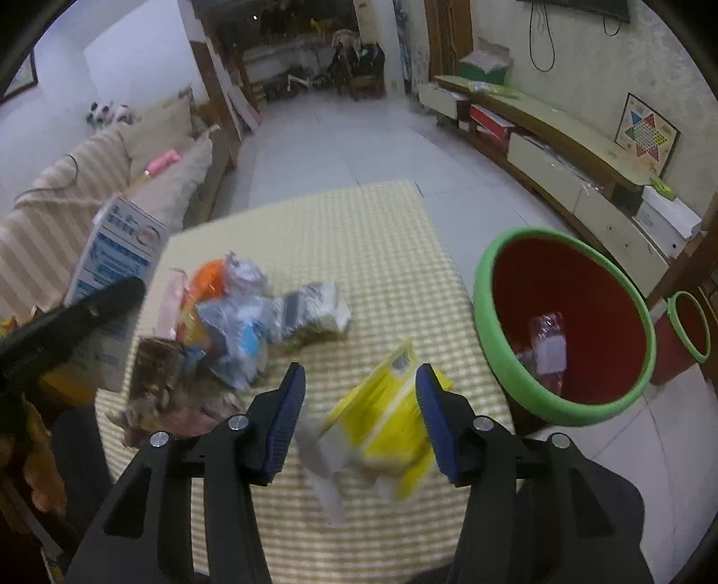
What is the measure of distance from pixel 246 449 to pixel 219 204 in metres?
1.652

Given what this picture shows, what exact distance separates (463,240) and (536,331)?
26.24 inches

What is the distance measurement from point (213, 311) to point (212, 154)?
138.3 centimetres

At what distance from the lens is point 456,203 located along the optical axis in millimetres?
1073

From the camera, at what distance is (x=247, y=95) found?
250.2 centimetres

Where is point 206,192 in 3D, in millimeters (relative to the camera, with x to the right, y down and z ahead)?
(-701, -503, 1053)

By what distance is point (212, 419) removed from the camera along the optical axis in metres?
0.192

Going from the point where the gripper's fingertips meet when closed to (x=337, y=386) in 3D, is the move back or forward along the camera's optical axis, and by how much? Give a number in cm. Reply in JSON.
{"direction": "forward", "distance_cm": 11.3}

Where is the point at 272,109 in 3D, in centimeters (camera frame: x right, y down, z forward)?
(-115.0, -254.6, 288.5)

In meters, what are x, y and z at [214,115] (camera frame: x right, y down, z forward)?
(-0.974, -1.256, 1.354)

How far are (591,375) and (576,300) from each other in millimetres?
113

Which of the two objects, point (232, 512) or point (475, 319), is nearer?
point (232, 512)

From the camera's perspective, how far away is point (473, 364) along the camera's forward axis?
234 millimetres

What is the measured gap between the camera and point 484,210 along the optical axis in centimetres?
102.4

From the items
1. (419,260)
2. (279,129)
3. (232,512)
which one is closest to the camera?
(232,512)

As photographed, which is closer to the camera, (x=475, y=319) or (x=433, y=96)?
(x=475, y=319)

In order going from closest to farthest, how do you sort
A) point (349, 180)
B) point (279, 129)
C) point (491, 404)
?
point (491, 404)
point (349, 180)
point (279, 129)

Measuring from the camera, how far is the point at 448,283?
0.956 feet

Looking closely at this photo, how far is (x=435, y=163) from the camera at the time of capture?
1.310 m

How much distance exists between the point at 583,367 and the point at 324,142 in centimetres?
193.5

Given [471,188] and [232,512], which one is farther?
[471,188]

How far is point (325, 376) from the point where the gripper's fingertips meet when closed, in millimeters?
130

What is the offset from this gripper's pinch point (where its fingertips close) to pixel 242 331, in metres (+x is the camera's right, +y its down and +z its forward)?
(-0.098, -0.012, 0.085)

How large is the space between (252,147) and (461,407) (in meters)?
2.485

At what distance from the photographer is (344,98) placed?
102.09 inches

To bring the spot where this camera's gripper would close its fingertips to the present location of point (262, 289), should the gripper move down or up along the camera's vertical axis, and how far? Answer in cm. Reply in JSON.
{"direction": "up", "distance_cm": 4.9}

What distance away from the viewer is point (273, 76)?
119.11 inches
